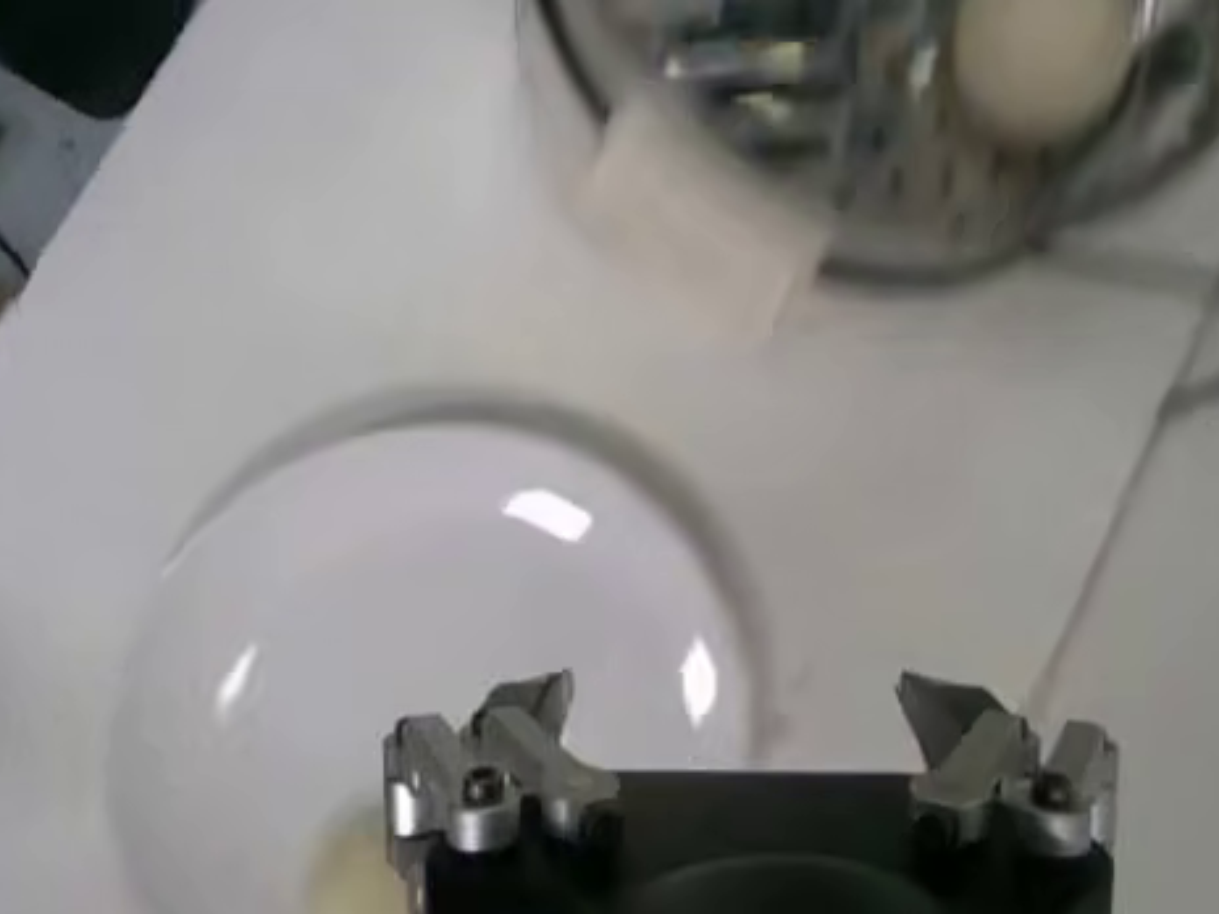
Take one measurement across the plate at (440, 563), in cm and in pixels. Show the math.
True size: about 31.0 cm
Edge pixels: (109, 790), (692, 537)
Size in the image = sqrt((692 - 109)^2 + (790 - 537)^2) = 636 px
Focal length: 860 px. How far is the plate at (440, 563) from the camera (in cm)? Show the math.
Depth = focal length * true size / size in the image = 860 * 31.0 / 636 = 41.9 cm
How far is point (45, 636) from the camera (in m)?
0.41
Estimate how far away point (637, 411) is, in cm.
47.3
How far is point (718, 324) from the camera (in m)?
0.48
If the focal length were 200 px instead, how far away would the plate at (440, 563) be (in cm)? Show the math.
Depth = focal length * true size / size in the image = 200 * 31.0 / 636 = 9.7 cm
